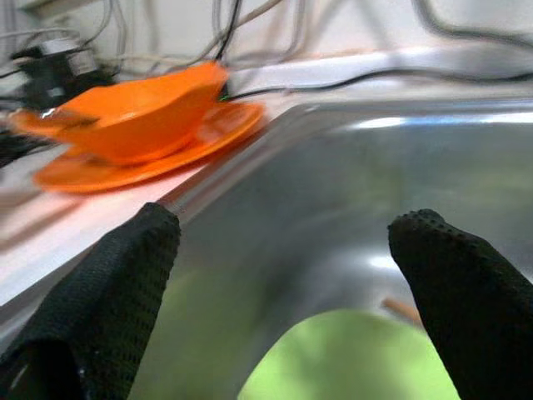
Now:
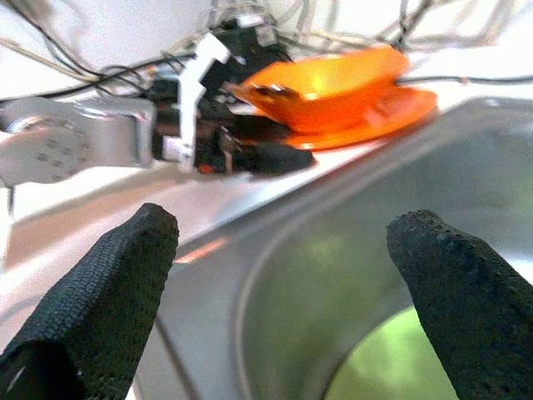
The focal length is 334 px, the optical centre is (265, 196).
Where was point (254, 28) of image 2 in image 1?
[64, 55]
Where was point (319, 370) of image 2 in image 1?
out of view
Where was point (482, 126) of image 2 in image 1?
[306, 131]
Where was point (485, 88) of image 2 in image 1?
[306, 96]
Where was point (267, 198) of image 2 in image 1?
[64, 260]
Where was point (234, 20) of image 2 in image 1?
[36, 46]
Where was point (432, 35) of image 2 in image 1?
[251, 51]
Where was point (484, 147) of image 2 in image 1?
[312, 152]
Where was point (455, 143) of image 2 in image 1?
[285, 152]
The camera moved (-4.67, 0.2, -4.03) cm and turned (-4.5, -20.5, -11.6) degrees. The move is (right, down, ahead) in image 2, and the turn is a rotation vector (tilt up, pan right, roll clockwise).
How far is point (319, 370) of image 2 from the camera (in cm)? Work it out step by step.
Same point in image 1: out of view, so can't triangulate
Depth by eye ≈ 27.6 cm
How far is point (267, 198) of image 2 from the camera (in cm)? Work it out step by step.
Same point in image 1: (64, 260)
Lens distortion: small
Corrected for the turn = (64, 260) rotated by (4.5, 20.5, 11.6) degrees = (198, 202)
Parallax in x = 198 - 267 = -69 px
Pixels from centre = 198 - 265 = -67 px
Depth = (focal length × move right - pixels from centre × move ahead) / parallax = (334 × (-4.67) - (-67) × (-4.03)) / (-69) = (-1559.78 - 270.01) / (-69) = -1829.79 / (-69) = 26.5 cm
